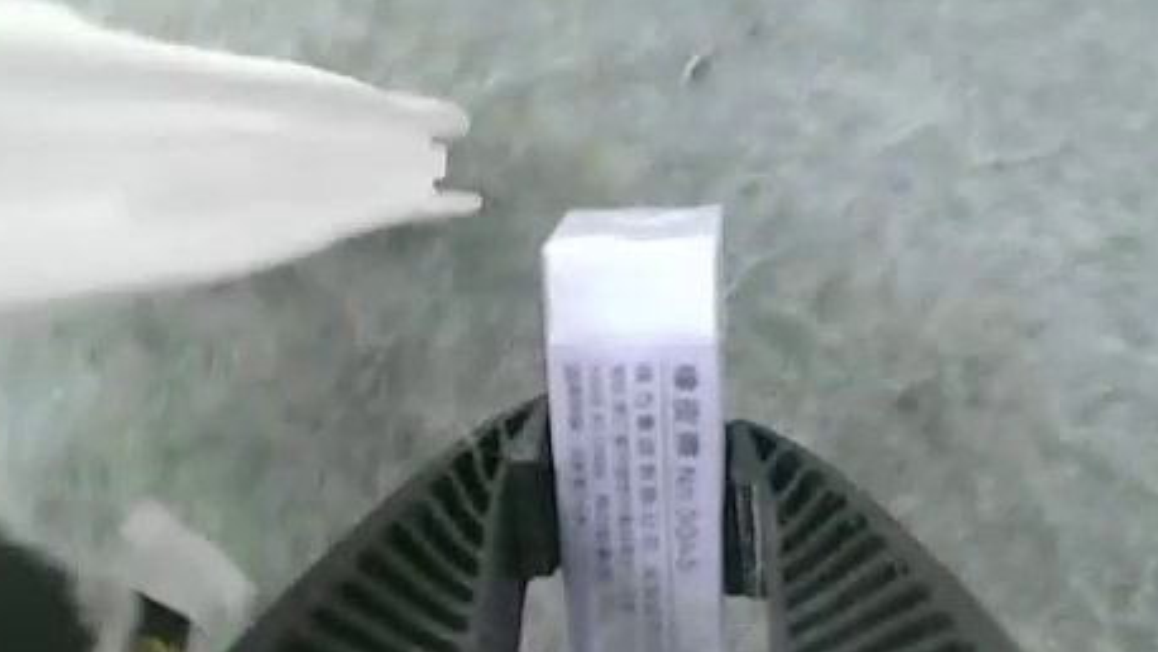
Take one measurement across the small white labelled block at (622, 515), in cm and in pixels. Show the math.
Actual size ≈ 1.7 cm
Opposite edges: (560, 517), (722, 514)
Size in the image = √((722 - 560)² + (517 - 514)²) = 162 px
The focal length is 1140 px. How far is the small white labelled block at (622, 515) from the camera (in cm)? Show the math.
Depth = focal length · actual size / size in the image = 1140 · 1.7 / 162 = 12.0 cm
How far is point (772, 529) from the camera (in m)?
0.111
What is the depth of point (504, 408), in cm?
23.3
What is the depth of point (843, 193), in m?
0.262
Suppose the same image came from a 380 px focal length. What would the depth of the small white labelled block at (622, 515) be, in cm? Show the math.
Depth = focal length · actual size / size in the image = 380 · 1.7 / 162 = 4.0 cm
